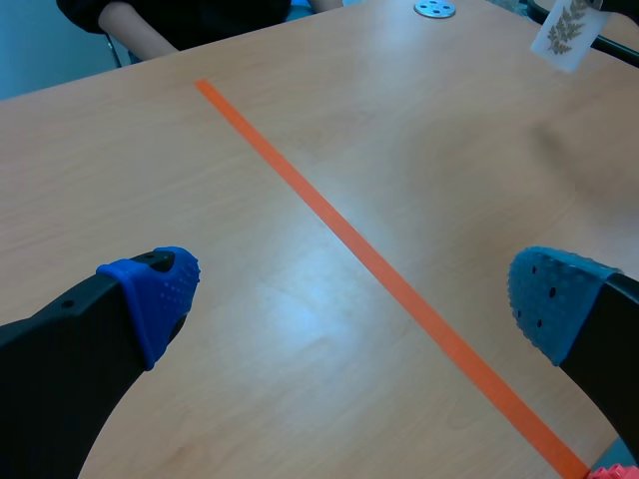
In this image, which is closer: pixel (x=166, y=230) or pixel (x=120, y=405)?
pixel (x=120, y=405)
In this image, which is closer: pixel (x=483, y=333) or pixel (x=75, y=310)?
pixel (x=75, y=310)
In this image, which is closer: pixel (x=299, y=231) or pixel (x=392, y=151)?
pixel (x=299, y=231)
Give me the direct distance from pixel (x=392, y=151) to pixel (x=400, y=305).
~19.7 cm
